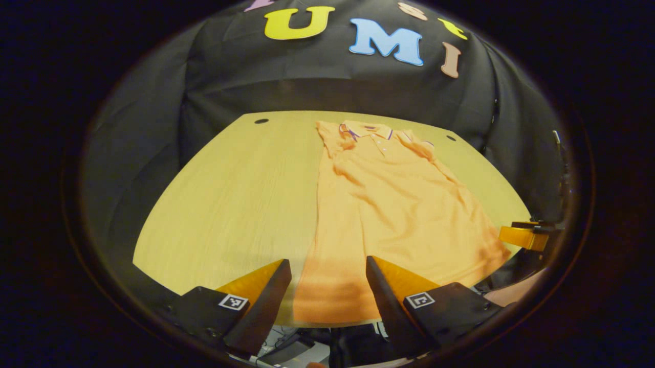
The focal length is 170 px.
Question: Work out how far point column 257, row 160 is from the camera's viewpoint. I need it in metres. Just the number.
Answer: 0.369

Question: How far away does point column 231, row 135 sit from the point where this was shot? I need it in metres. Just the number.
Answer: 0.479

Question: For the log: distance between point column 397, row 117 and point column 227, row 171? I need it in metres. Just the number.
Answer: 0.806

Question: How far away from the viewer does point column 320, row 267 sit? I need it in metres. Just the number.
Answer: 0.191

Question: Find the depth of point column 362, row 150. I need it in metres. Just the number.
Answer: 0.417

